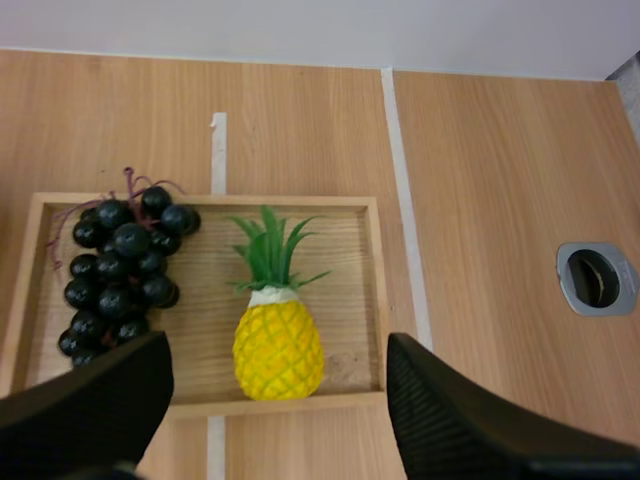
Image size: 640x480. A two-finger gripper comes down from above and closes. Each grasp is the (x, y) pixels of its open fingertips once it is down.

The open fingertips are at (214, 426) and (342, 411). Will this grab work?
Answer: No

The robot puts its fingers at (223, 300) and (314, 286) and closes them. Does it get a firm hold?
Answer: Yes

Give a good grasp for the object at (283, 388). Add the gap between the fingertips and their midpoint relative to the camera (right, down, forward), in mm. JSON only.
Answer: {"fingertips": [[213, 329], [334, 321]], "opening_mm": 83, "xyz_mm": [-32, 56, 267]}

